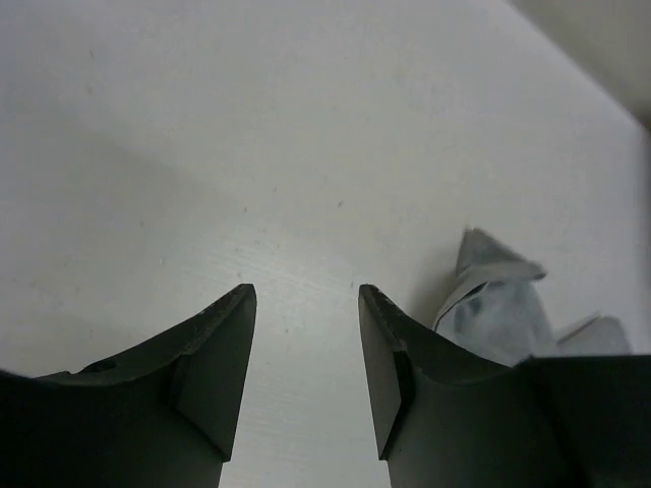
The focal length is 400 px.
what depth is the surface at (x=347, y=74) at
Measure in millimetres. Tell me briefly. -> 340 mm or so.
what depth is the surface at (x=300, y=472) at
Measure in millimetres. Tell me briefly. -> 261 mm or so.
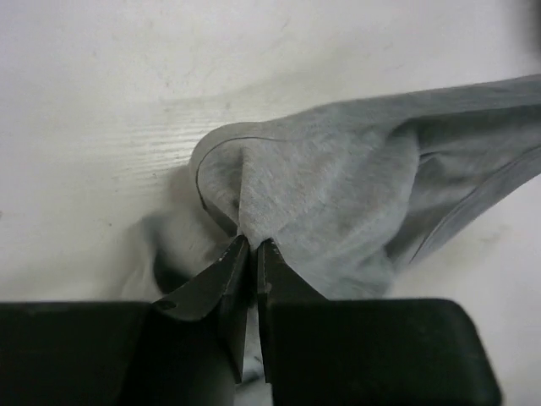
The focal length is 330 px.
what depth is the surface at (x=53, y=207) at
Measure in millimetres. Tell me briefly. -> 186 mm or so.
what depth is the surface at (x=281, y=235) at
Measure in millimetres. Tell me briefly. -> 163 mm or so.
